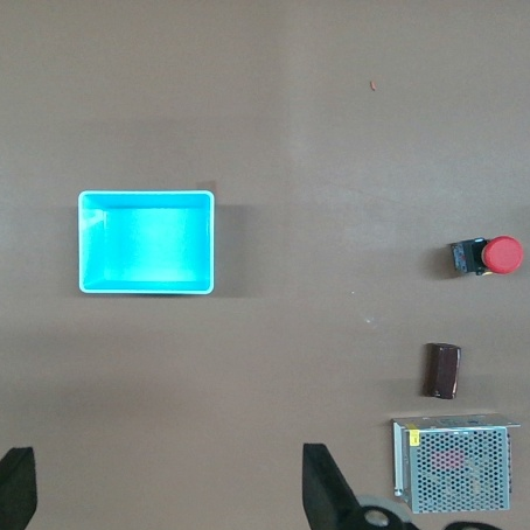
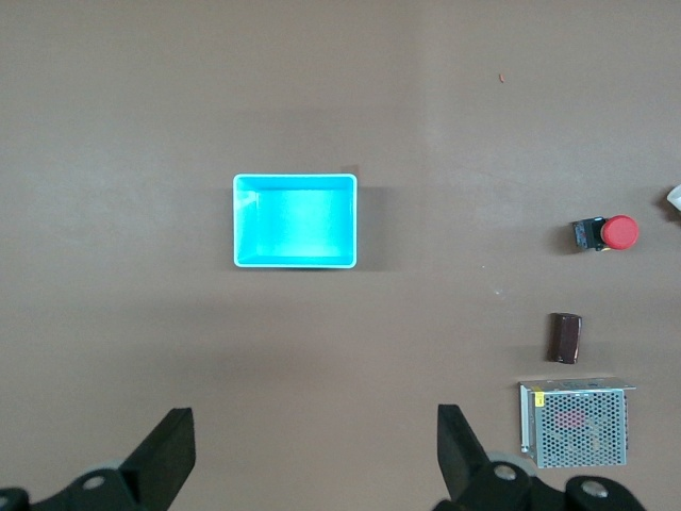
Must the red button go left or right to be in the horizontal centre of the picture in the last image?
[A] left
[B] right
A
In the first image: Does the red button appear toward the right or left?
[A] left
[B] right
B
